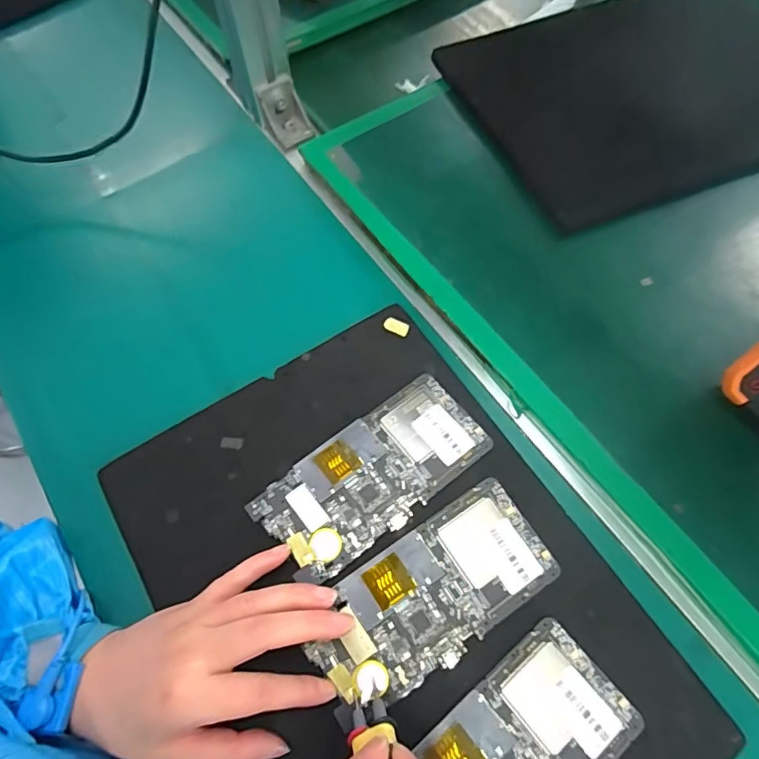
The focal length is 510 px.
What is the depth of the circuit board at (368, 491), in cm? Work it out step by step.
Edges: (282, 542), (464, 409)
Physical size ≈ 15.0 cm
Size in the image = √((464 - 282)² + (542 - 409)²) = 225 px
Depth = focal length · physical size / size in the image = 510 · 15.0 / 225 = 34.0 cm
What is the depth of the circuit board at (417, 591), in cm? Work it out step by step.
Edges: (328, 674), (531, 527)
Physical size ≈ 15.1 cm
Size in the image = √((531 - 328)² + (674 - 527)²) = 251 px
Depth = focal length · physical size / size in the image = 510 · 15.1 / 251 = 30.7 cm
